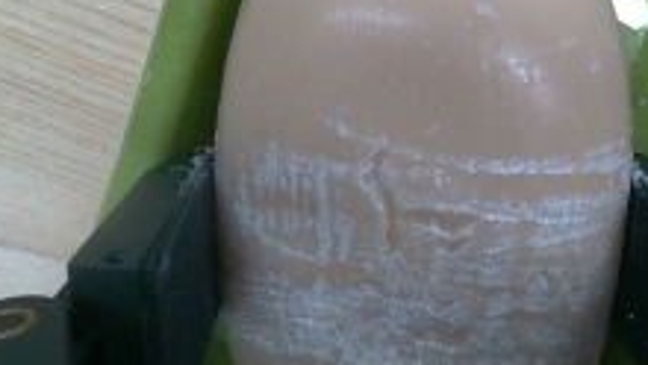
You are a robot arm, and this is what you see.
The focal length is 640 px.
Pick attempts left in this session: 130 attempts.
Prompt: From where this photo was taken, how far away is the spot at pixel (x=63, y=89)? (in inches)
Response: 5.1 inches.

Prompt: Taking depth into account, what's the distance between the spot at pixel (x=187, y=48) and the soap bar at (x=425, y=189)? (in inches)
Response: 1.6 inches.

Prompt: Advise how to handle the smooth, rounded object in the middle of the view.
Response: Grip it evenly from both sides with gentle, steady pressure, as its smooth surface could slip.

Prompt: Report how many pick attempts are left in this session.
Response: 130 attempts

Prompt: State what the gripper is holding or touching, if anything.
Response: The gripper's dark fingers are on both sides of a tan, rounded object that looks like a bar of soap.

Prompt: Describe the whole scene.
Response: A tan, rounded object that looks like a bar of soap fills the middle of the view, with whitish scuffs and creases across its lower part. Dark gripper fingers are on either side of it. Something green lies beneath it, and a pale wood-grain surface shows at the left.

